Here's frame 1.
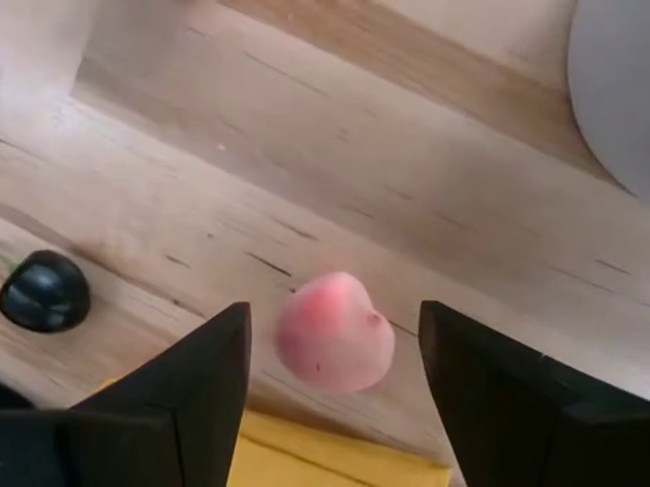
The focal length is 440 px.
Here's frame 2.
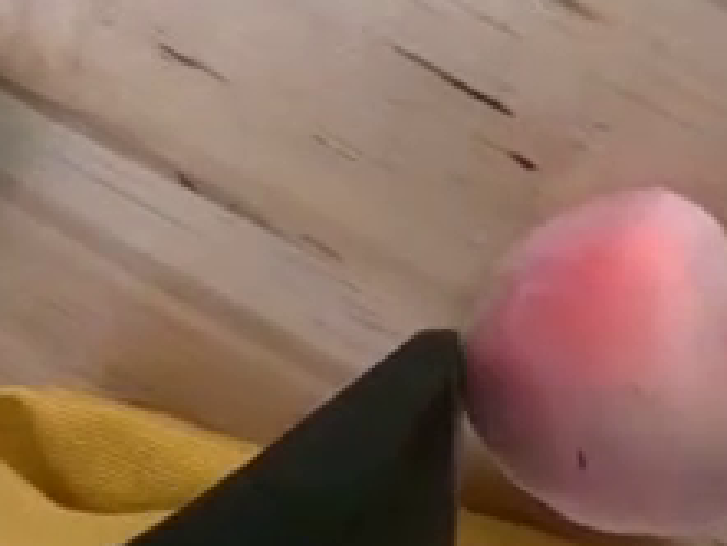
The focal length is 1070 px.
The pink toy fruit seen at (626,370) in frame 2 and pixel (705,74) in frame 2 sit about 34 millimeters from each other.
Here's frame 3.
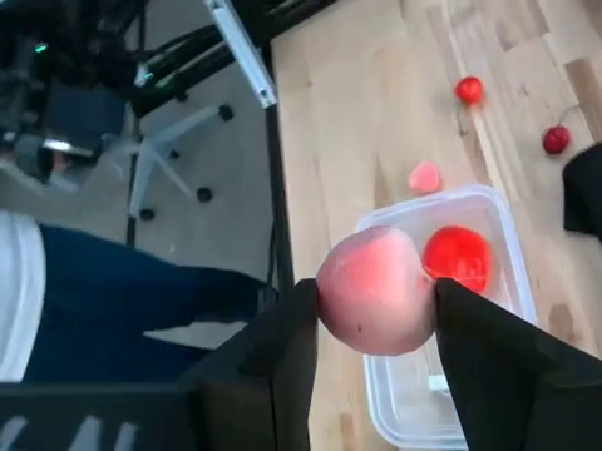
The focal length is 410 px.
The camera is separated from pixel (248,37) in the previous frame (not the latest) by 119 millimeters.
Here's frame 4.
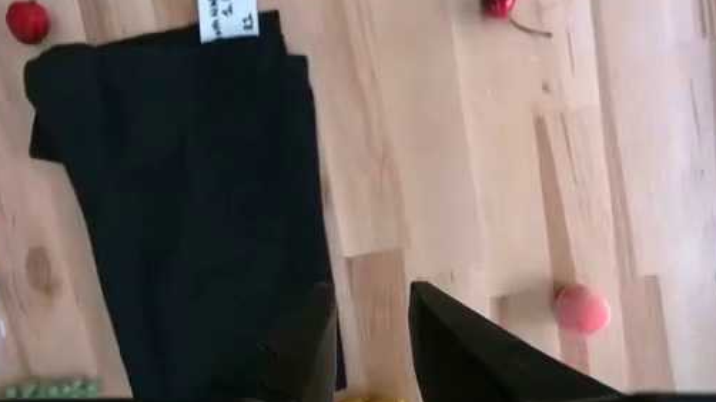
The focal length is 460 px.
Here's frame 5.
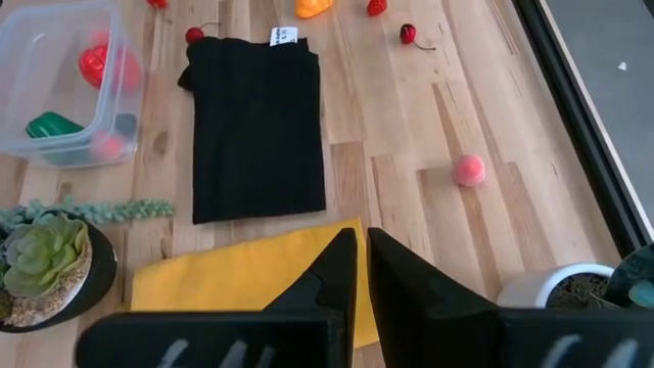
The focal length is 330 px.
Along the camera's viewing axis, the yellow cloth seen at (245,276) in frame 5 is 322 millimeters out.
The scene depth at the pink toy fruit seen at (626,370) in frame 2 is 96 millimeters.
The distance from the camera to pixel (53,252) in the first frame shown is 129 millimeters.
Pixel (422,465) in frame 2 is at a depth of 85 millimeters.
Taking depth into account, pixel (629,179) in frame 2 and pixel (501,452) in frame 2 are 33 millimeters apart.
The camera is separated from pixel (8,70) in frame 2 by 128 millimeters.
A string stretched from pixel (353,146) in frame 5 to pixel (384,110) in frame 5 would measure 61 millimeters.
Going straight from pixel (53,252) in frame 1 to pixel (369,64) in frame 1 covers 110 millimeters.
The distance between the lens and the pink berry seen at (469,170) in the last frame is 340 millimeters.
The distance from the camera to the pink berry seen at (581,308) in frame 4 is 286 millimeters.
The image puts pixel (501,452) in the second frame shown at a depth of 106 millimeters.
